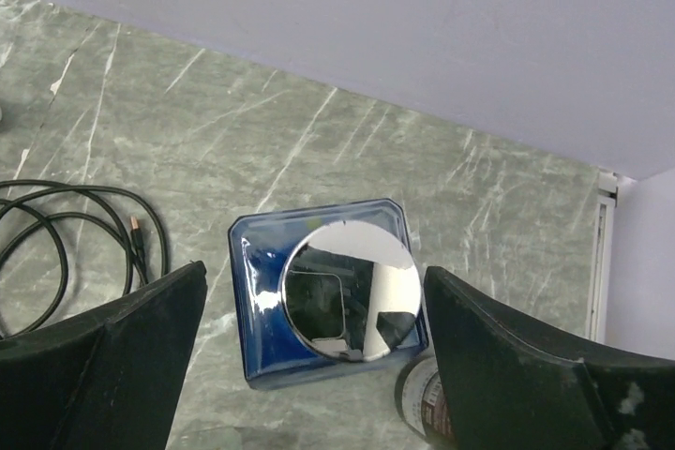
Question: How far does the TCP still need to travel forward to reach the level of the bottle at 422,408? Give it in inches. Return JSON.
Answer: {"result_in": 0.4}

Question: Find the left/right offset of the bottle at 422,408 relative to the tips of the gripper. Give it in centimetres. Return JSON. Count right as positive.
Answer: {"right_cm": 7.7}

